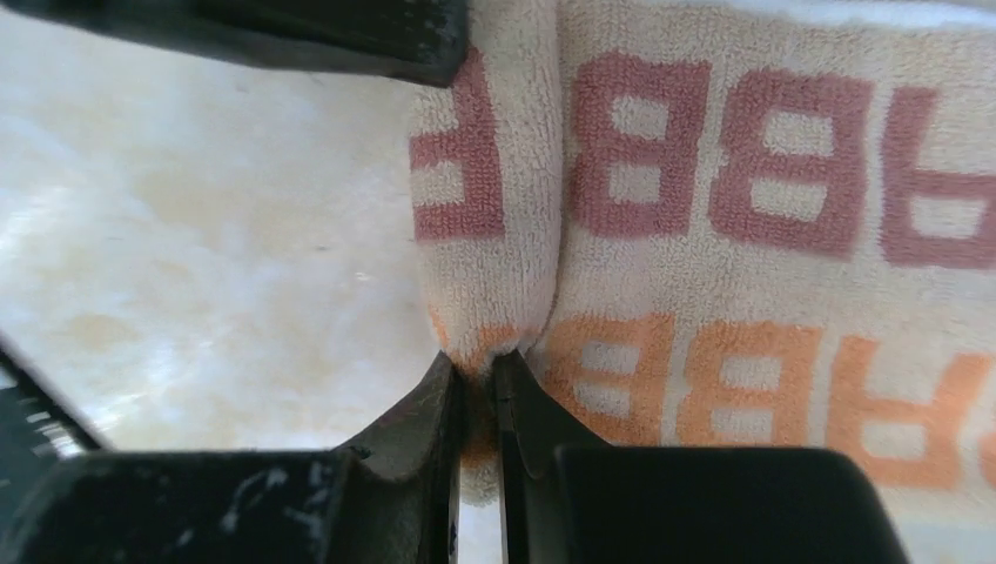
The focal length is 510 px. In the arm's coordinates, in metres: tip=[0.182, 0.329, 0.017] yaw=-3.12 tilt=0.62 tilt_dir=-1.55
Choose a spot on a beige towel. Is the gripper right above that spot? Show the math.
Beige towel: pixel (704, 170)
Where the gripper would land: (485, 355)
Gap right in the picture ≈ 0.056 m
Gap up in the picture ≈ 0.054 m
Picture right, in the arm's axes = (cos(yaw), sin(yaw)) = (cos(-3.12), sin(-3.12)) = (-1.000, -0.022)
Picture up, in the arm's axes = (-sin(yaw), cos(yaw)) = (0.022, -1.000)
Move = gap right × picture right + gap up × picture up = 0.056 × (-1.000, -0.022) + 0.054 × (0.022, -1.000) = (-0.055, -0.055) m
Goal = tip + move = (0.182, 0.329) + (-0.055, -0.055) = (0.127, 0.274) m
Length of the move = √((-0.055)² + (-0.055)²) = 0.078 m
Lined up (within 0.02 m)? 0.078 ≥ 0.02, so no
